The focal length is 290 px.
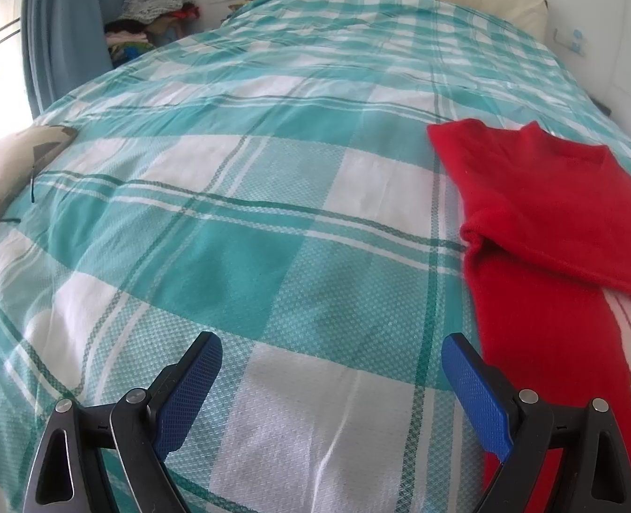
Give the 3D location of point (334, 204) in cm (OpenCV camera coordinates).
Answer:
(1.3, -3.4, 18.7)

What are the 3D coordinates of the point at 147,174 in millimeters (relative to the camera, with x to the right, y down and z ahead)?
(-150, -72, 220)

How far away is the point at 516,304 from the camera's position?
12.9 centimetres

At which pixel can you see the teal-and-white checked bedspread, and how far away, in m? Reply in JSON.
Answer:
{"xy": [250, 206], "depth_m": 0.186}

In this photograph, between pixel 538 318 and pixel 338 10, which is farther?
pixel 338 10

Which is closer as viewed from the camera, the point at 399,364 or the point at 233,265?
the point at 399,364

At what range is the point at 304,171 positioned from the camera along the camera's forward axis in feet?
0.681

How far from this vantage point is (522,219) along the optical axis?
157mm

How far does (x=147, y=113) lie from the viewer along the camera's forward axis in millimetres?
318

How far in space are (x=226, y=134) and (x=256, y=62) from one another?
0.293 m

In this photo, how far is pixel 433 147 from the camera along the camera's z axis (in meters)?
0.228

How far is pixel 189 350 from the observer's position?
0.311 feet

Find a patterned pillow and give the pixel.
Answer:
[15, 164]

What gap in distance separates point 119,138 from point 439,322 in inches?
15.26

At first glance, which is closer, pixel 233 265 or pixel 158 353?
pixel 158 353

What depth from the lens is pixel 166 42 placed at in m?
1.322

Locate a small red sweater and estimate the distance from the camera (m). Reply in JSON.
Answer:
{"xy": [564, 234], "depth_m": 0.156}

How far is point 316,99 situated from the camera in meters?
0.286

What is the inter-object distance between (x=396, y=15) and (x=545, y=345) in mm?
1324
